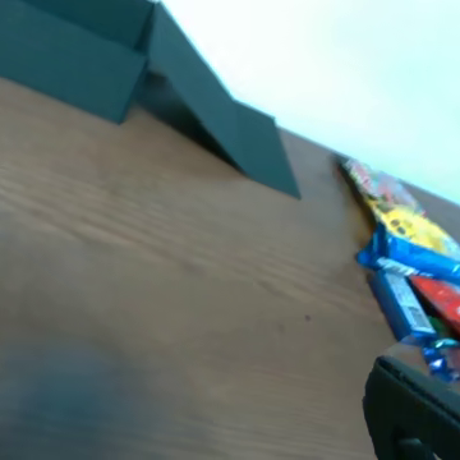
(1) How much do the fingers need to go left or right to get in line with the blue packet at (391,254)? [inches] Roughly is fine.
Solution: 10 inches to the right
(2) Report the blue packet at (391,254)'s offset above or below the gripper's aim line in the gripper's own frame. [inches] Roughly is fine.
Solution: 6 inches down
